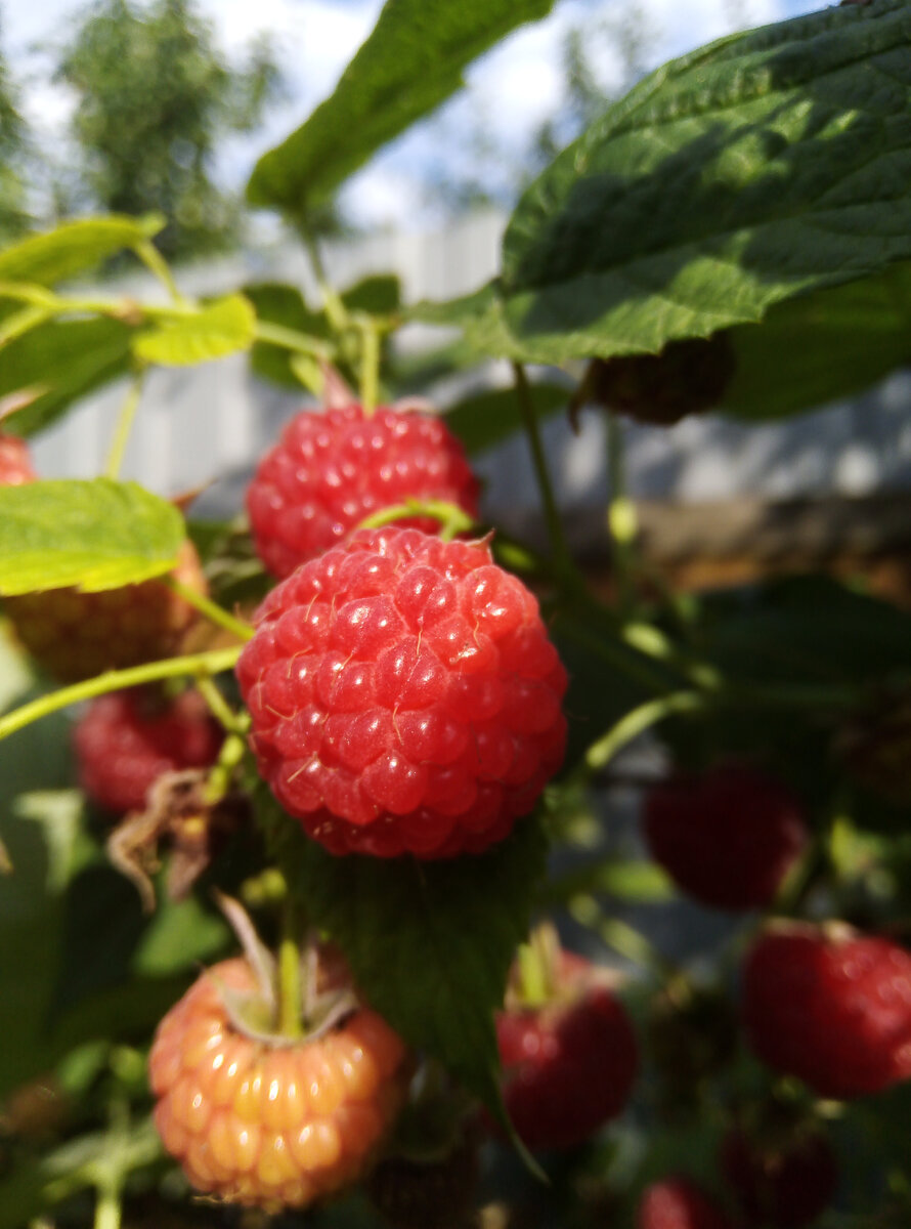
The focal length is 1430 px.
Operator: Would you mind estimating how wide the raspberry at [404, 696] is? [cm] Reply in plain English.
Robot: A grasp on the raspberry at [404, 696] requires a jaw opening of about 1.9 cm.
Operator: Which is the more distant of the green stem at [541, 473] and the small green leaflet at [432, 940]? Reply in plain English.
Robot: Between the green stem at [541, 473] and the small green leaflet at [432, 940], the object deeper in the scene is the green stem.
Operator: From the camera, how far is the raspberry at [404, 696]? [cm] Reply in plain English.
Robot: Looking through the camera, the raspberry at [404, 696] is about 8.0 cm away.
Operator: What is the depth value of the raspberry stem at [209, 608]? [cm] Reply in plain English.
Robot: The raspberry stem at [209, 608] lies at roughly 9.2 cm from the camera.
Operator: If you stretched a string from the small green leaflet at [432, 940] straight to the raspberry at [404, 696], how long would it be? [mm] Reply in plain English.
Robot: distance from the small green leaflet at [432, 940] to the raspberry at [404, 696] is roughly 14 mm
